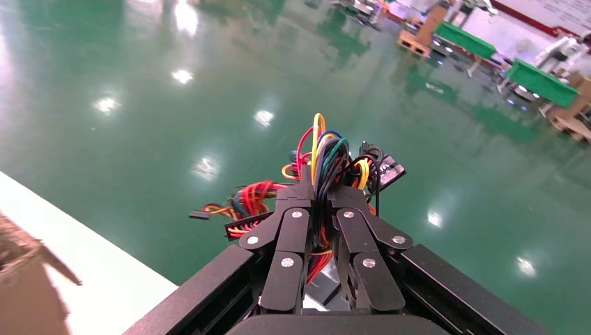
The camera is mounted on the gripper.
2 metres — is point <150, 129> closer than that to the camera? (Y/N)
Y

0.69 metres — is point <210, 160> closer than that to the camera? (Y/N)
N

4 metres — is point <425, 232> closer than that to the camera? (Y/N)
Y

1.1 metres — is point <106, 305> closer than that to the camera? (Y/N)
Y

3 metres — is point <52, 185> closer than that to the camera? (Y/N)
Y

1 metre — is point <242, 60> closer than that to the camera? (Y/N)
N

